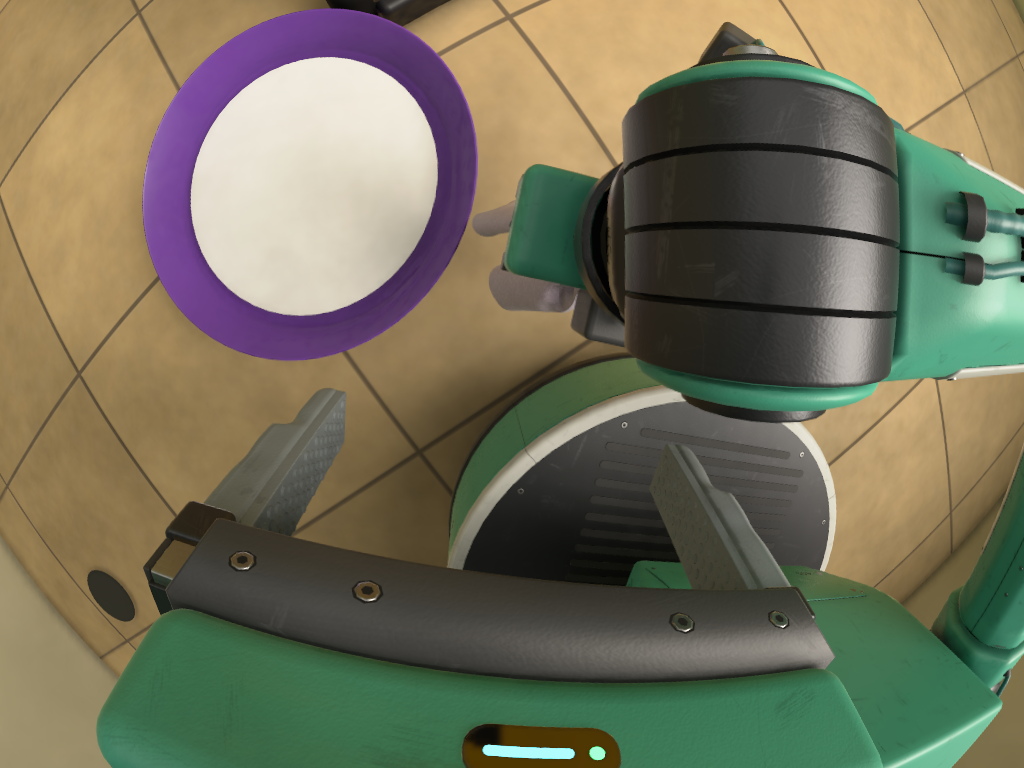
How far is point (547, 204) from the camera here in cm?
18.4

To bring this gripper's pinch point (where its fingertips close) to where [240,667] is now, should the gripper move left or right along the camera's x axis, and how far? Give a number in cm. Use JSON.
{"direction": "left", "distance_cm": 3.2}

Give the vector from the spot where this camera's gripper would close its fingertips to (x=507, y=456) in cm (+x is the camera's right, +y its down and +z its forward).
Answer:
(-0.3, 6.3, 38.9)

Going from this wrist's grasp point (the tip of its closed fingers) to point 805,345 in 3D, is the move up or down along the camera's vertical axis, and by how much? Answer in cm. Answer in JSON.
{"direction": "up", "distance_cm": 2.8}

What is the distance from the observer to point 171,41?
0.566 m

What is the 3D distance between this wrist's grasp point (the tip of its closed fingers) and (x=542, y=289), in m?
0.192

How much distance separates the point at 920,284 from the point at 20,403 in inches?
53.99

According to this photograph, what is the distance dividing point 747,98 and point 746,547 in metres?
0.105

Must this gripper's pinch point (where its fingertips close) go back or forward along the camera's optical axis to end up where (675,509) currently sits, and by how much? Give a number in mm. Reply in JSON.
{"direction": "back", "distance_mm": 19}

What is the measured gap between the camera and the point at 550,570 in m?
0.552

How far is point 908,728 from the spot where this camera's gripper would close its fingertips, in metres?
0.347

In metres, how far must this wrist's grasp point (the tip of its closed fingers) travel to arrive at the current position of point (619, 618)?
0.098

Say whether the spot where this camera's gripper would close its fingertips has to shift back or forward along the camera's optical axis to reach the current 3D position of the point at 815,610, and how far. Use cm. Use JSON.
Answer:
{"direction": "forward", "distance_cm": 17.2}

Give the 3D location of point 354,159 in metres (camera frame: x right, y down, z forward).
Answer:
(-0.220, -0.313, 0.601)

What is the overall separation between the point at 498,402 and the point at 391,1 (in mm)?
653

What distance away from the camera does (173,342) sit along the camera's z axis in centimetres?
70.6

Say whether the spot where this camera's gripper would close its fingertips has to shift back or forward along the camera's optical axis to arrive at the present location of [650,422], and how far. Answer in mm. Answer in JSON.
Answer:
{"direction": "forward", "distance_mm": 351}

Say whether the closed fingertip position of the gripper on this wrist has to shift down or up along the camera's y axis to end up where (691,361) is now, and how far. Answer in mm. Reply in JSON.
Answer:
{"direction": "up", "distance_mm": 25}

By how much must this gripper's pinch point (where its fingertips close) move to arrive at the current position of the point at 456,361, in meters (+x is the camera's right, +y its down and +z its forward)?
(-0.085, -0.056, 0.592)

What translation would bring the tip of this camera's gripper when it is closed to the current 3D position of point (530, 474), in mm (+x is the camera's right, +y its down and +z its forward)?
(22, 78, 355)
